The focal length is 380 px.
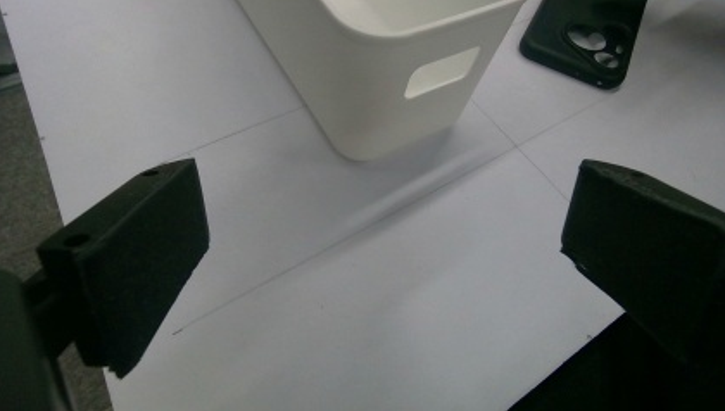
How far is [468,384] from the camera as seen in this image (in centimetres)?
17.0

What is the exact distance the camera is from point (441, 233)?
0.676 feet

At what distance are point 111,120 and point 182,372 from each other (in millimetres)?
156

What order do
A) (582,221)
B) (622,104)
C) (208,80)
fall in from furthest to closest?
(622,104)
(208,80)
(582,221)

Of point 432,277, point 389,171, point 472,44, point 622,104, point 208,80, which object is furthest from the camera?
point 622,104

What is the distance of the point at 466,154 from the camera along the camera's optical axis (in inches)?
9.22

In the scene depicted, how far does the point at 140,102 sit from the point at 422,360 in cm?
22.2

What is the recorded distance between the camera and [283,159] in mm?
221

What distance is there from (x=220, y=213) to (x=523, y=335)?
0.550 ft

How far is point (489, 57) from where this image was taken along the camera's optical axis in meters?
0.19

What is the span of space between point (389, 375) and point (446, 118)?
0.14 meters

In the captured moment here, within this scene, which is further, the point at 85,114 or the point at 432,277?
the point at 85,114

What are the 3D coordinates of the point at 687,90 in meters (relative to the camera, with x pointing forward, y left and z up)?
(0.282, -0.245, 0.087)

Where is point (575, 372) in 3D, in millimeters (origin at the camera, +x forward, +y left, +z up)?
(177, -101, -79)

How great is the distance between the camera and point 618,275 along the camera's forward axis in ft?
0.25

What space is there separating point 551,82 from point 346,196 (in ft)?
0.59

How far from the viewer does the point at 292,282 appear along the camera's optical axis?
0.19 meters

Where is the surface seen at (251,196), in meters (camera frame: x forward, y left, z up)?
(0.207, 0.062, 0.005)

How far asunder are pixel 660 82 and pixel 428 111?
0.694 feet

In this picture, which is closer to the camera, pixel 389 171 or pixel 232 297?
pixel 232 297

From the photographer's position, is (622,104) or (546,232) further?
(622,104)

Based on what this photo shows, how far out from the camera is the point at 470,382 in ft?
0.56

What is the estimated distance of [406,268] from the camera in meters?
0.20
